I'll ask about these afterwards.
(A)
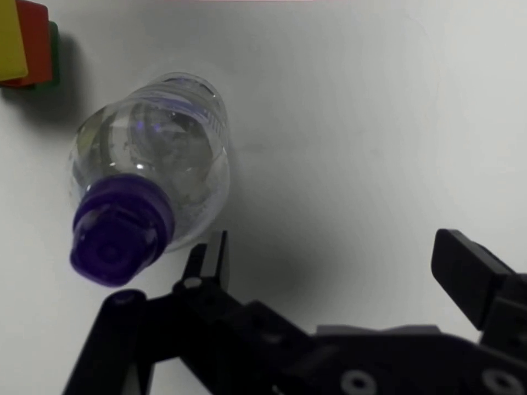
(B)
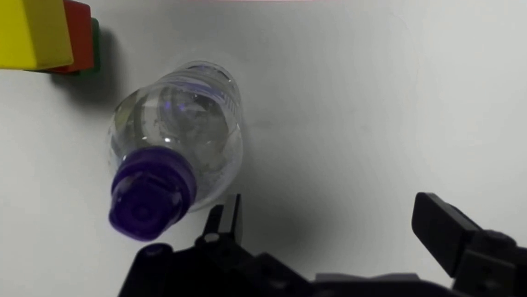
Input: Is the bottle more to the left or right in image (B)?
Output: left
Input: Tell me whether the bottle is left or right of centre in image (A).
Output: left
